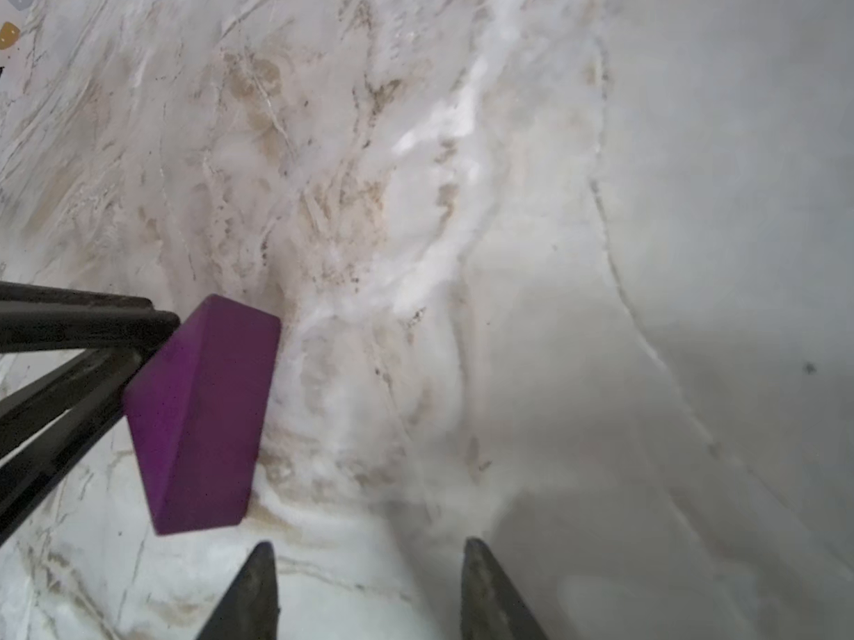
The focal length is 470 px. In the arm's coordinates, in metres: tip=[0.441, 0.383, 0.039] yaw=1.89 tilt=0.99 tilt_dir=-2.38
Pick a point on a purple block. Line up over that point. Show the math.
Purple block: at (202, 413)
Spot straight below the gripper: (407, 560)
Gap right in the image: about -0.048 m
Gap up in the image: about 0.032 m
Image right, in the arm's axes = (cos(yaw), sin(yaw)) = (cos(1.89), sin(1.89)) = (-0.314, 0.949)
Image up, in the arm's axes = (-sin(yaw), cos(yaw)) = (-0.949, -0.314)
Move = gap right * image right + gap up * image up = -0.048 * (-0.314, 0.949) + 0.032 * (-0.949, -0.314) = (-0.015, -0.056) m
New position = tip + move = (0.441, 0.383) + (-0.015, -0.056) = (0.426, 0.327) m
Distance to move = sqrt((-0.015)^2 + (-0.056)^2) = 0.058 m
Already lined up (within 0.02 m)? 0.058 >= 0.02, so no
